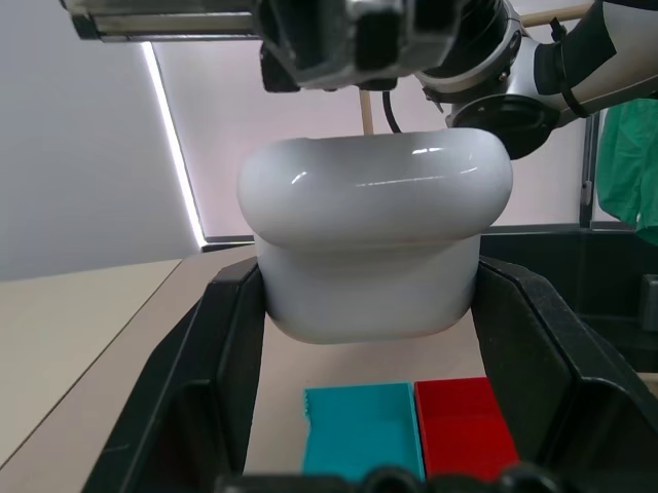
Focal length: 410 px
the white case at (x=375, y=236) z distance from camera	7.6 cm
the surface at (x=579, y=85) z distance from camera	26.9 cm
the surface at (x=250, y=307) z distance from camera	8.4 cm
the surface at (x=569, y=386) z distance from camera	6.0 cm
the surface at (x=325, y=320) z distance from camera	9.2 cm
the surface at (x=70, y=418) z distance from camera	31.8 cm
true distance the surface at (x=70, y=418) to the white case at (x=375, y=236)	35.2 cm
